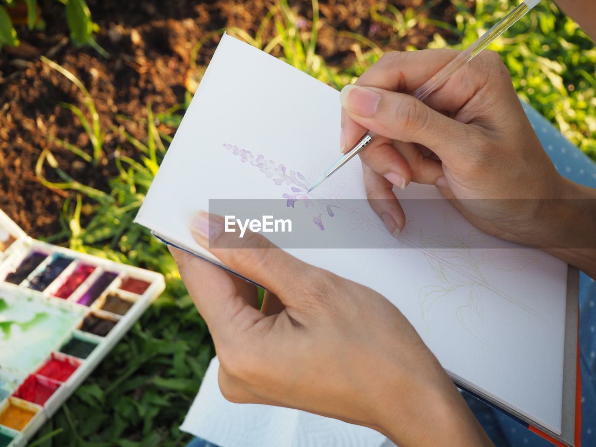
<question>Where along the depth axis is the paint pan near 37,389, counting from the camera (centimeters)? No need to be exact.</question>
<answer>41</answer>
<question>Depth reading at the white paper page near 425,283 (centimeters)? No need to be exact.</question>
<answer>31</answer>
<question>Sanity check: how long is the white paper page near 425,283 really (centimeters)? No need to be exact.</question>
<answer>18</answer>
